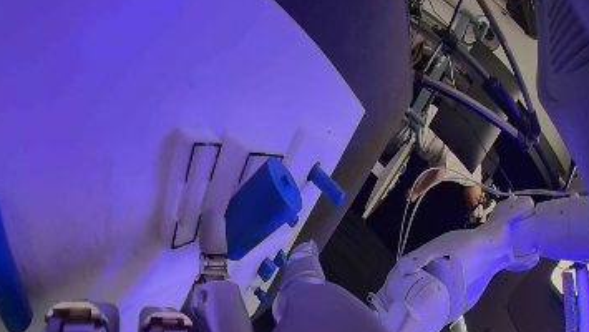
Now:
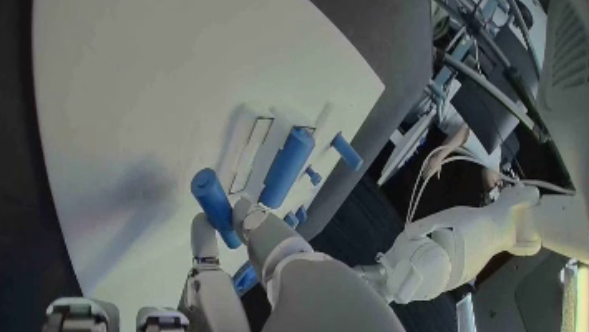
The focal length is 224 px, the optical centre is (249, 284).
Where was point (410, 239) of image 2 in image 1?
[404, 275]
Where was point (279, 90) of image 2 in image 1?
[230, 109]
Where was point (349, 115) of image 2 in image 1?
[327, 143]
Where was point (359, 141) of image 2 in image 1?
[340, 174]
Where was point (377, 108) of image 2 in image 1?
[358, 136]
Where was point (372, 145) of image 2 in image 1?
[355, 177]
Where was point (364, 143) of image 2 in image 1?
[346, 175]
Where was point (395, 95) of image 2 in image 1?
[376, 121]
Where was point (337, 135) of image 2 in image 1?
[314, 167]
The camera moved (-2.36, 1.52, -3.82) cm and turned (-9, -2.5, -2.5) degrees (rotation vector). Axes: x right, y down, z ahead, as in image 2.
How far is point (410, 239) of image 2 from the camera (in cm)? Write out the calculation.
Same point in image 1: (404, 275)
Lens distortion: too large to triangulate
Estimated depth: about 31.7 cm
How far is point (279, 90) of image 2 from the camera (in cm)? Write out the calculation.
Same point in image 1: (230, 109)
Lens distortion: too large to triangulate
Estimated depth: about 13.7 cm
